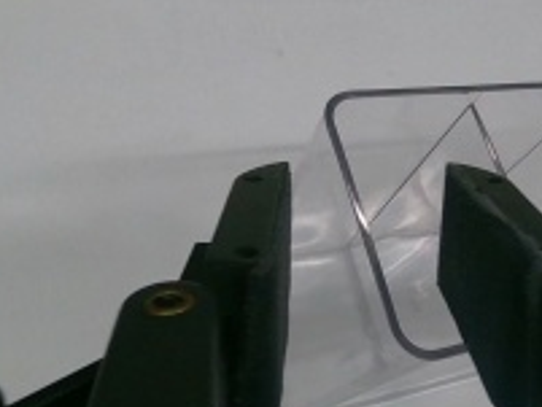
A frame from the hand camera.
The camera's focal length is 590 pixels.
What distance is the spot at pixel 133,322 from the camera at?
7.1 centimeters.

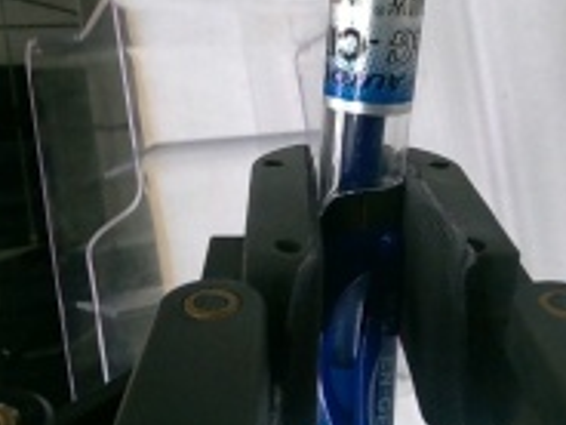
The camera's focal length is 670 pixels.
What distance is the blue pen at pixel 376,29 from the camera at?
9.3 centimeters.

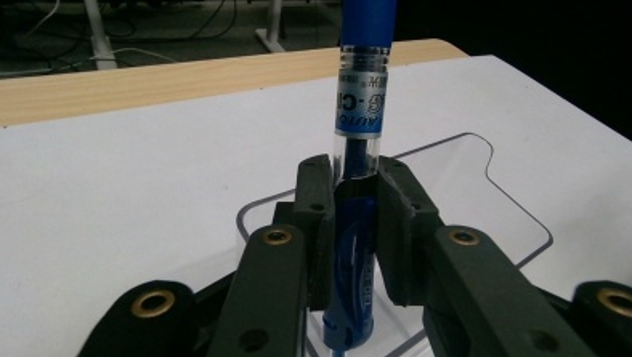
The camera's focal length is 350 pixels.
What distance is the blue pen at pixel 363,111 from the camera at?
9.7 centimeters.

